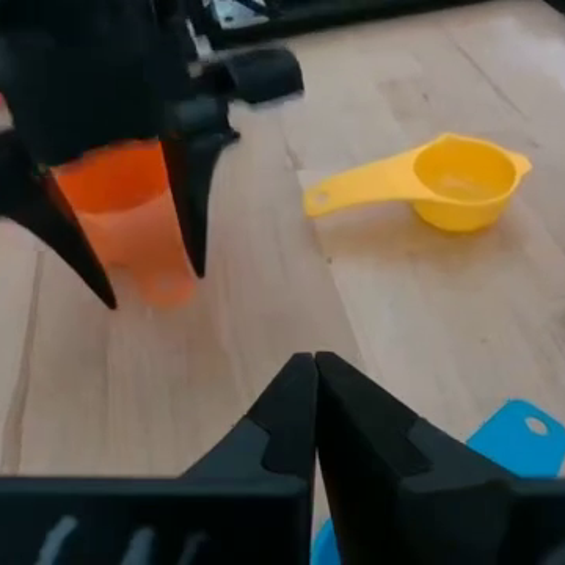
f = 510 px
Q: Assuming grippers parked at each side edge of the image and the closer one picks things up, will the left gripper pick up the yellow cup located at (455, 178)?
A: No.
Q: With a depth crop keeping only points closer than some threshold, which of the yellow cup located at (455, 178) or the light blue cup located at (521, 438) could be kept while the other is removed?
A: The light blue cup.
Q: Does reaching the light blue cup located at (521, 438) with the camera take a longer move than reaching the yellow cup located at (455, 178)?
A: No.
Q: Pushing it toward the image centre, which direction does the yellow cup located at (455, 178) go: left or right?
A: Left.
